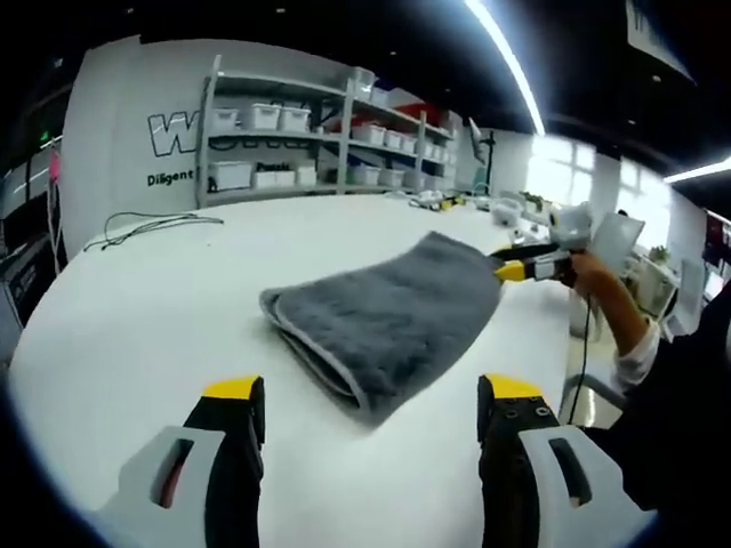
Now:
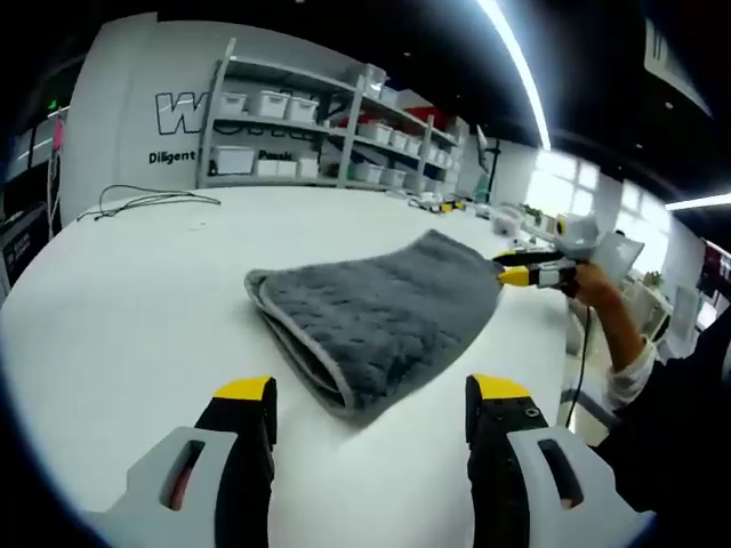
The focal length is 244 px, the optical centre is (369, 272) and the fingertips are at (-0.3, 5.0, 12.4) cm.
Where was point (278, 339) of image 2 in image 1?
[295, 353]
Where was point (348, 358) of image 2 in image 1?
[358, 364]
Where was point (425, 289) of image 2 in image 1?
[426, 292]
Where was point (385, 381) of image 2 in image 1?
[391, 383]
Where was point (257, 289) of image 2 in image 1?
[271, 307]
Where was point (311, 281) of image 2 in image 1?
[319, 295]
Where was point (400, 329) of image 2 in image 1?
[405, 333]
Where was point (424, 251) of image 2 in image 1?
[424, 254]
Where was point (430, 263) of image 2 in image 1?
[430, 266]
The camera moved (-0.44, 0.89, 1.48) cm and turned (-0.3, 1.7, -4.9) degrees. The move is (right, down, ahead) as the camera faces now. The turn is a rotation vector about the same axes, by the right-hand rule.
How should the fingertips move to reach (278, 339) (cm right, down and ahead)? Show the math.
Match in image 1: (295, 353)
Lens distortion: small
Corrected for the turn = (295, 353) rotated by (0.3, -1.7, 4.9) degrees = (280, 345)
Parallax in y = 345 - 339 = 6 px, too small to triangulate
Estimated depth ≈ 18.6 cm
Right of the camera ≈ -7.6 cm
Down from the camera ≈ 5.5 cm
Offset = (right, down, depth) - fingertips = (-7.6, 5.5, 18.6) - (-0.3, 5.0, 12.4) = (-7.3, 0.5, 6.2) cm
Between the fingers? no
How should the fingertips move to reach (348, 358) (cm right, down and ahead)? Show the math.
Match in image 1: (358, 364)
Lens distortion: small
Corrected for the turn = (358, 364) rotated by (0.3, -1.7, 4.9) degrees = (343, 361)
Parallax in x = 343 - 348 = -5 px, too small to triangulate
Estimated depth ≈ 13.7 cm
Right of the camera ≈ -1.3 cm
Down from the camera ≈ 5.0 cm
Offset = (right, down, depth) - fingertips = (-1.3, 5.0, 13.7) - (-0.3, 5.0, 12.4) = (-1.0, 0.0, 1.3) cm
Between the fingers? maybe
